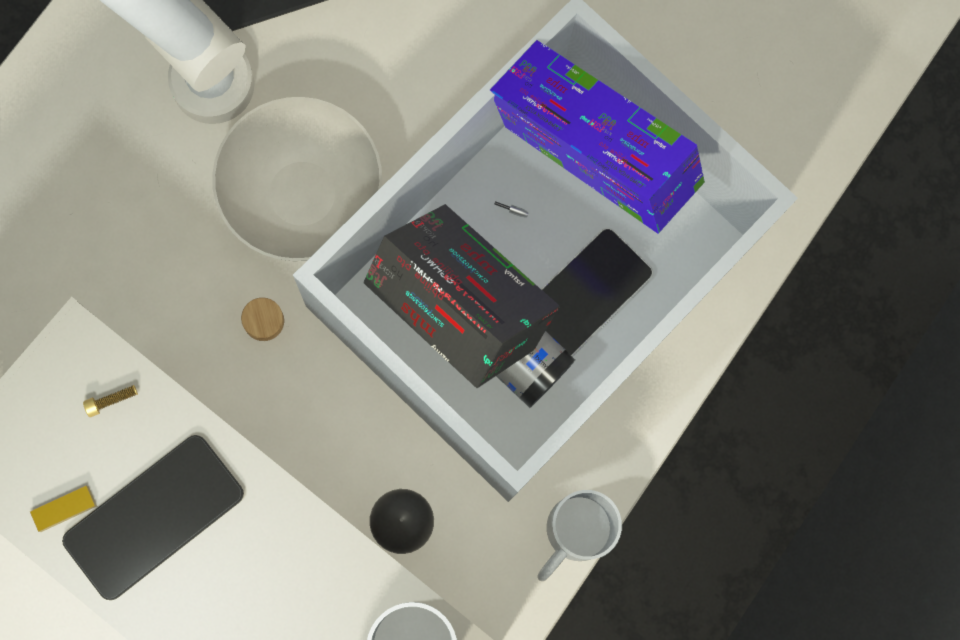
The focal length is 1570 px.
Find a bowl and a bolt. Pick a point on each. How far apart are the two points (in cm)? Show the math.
Bowl: at (293, 175), depth ~ 170.1 cm
Bolt: at (108, 400), depth ~ 134.3 cm
Offset across the image ~ 25.3 cm
Depth offset = 170.1 - 134.3 = 35.8 cm
Straight-line distance = sqrt(offset across the image**2 + depth offset**2) = sqrt(25.3**2 + 35.8**2) = 43.8 cm
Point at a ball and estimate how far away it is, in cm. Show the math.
Position in the image: (401, 521)
Edges: (369, 521), (433, 521)
Apparent size = 433 - 369 = 64 px
True size ~ 6.5 cm
Distance = focal length * true size / apparent size = 1570 * 6.5 / 64 = 159.5 cm
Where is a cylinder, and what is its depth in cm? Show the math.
Position in the image: (262, 319)
Edges: (262, 297), (262, 340)
Apparent size = 340 - 297 = 43 px
True size ~ 4.6 cm
Distance = focal length * true size / apparent size = 1570 * 4.6 / 43 = 168.0 cm
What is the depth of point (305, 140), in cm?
169.8
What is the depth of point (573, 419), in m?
1.50
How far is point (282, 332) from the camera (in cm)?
167.5
